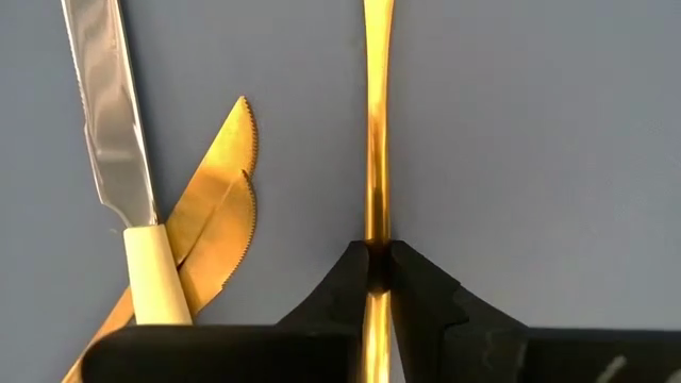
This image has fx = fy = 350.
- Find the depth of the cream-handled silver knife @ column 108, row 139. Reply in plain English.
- About 9.4 cm from the camera.
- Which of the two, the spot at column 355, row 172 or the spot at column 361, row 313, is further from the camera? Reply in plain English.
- That would be the spot at column 355, row 172.
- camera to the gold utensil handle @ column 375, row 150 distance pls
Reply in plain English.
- About 9.7 cm.
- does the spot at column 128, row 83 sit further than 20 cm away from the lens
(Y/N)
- N
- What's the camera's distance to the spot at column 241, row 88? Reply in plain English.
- That's 9.4 cm.
